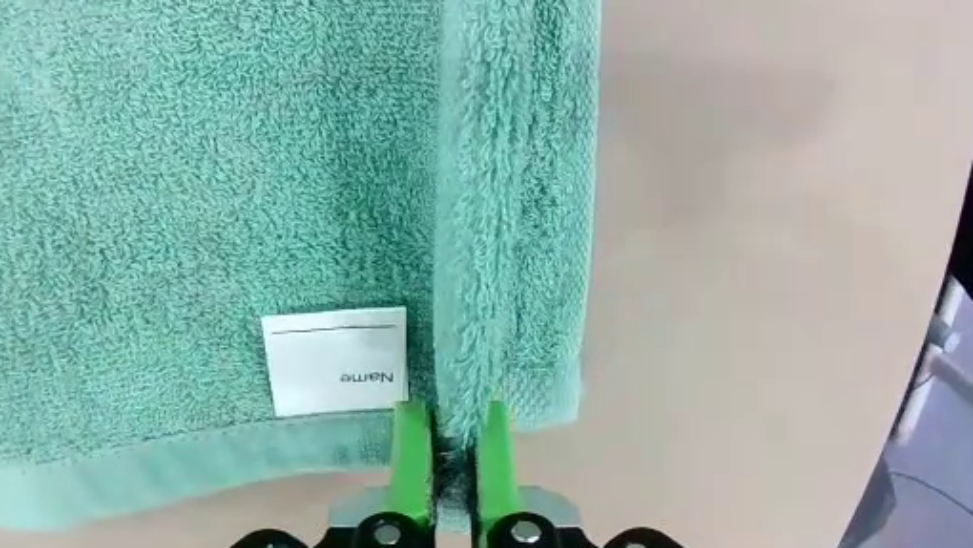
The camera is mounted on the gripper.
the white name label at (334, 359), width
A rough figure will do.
3 cm

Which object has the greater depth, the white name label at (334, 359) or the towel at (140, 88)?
the white name label

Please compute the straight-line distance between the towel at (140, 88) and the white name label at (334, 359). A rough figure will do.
7 cm

